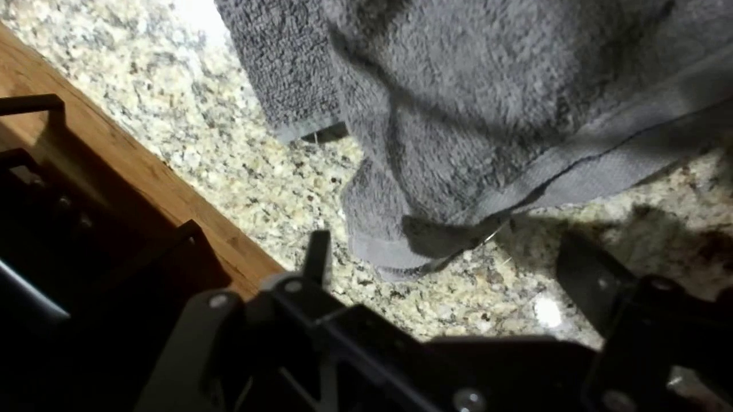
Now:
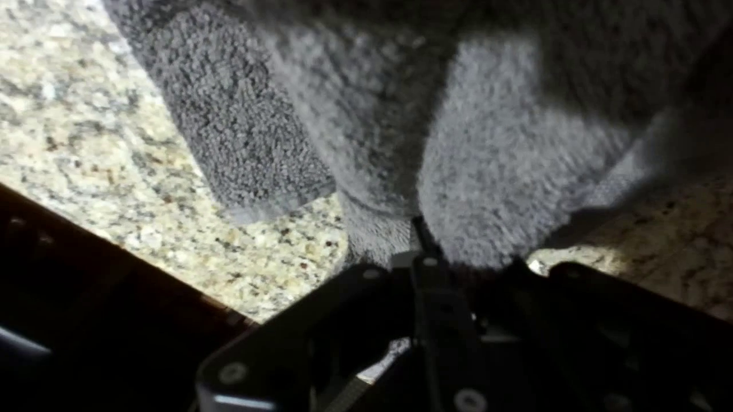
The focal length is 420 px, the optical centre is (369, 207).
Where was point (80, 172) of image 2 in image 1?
[149, 94]
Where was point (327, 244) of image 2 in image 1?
[332, 180]
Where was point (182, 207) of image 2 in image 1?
[221, 133]
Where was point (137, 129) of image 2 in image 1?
[200, 63]
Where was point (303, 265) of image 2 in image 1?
[310, 198]
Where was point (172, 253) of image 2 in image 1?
[205, 173]
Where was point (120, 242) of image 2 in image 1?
[167, 159]
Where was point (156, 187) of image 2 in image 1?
[204, 114]
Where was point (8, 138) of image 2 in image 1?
[103, 60]
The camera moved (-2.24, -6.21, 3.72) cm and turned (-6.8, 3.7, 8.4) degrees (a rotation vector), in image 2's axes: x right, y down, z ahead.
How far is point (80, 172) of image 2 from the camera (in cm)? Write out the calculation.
Same point in image 1: (149, 94)
Lens distortion: small
With the camera's turn undone = (149, 94) rotated by (6.8, -3.7, -8.4) degrees = (85, 72)
Disparity in y = 72 - 172 = -100 px
Pixels from centre = 72 - 207 = -135 px
Depth = (focal length * move down - pixels from centre * move ahead) / disparity = (420 * (-6.21) - (-135) * 3.72) / (-100) = (-2608.2 - (-502.2)) / (-100) = -2106 / (-100) = 21.1 cm
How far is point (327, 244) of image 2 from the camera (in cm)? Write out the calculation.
Same point in image 1: (332, 180)
Lens distortion: small
With the camera's turn undone = (332, 180) rotated by (6.8, -3.7, -8.4) degrees = (296, 137)
Disparity in y = 137 - 244 = -107 px
Pixels from centre = 137 - 207 = -70 px
Depth = (focal length * move down - pixels from centre * move ahead) / disparity = (420 * (-6.21) - (-70) * 3.72) / (-107) = (-2608.2 - (-260.4)) / (-107) = -2347.8 / (-107) = 21.9 cm
